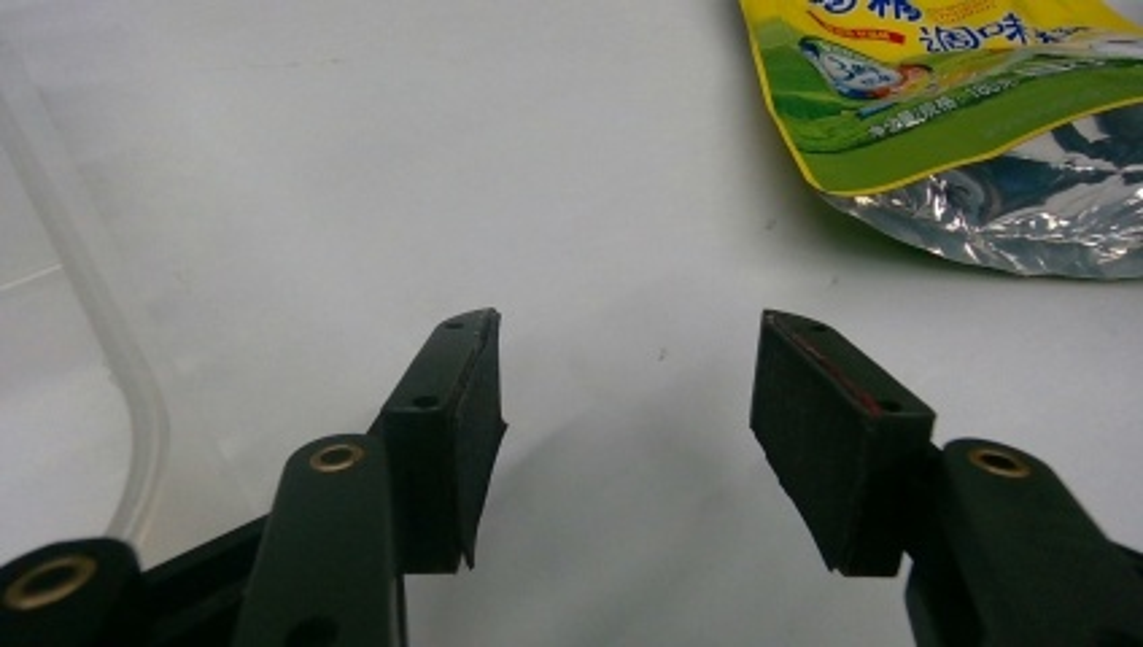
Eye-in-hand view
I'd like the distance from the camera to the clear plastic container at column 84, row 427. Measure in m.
about 0.116 metres
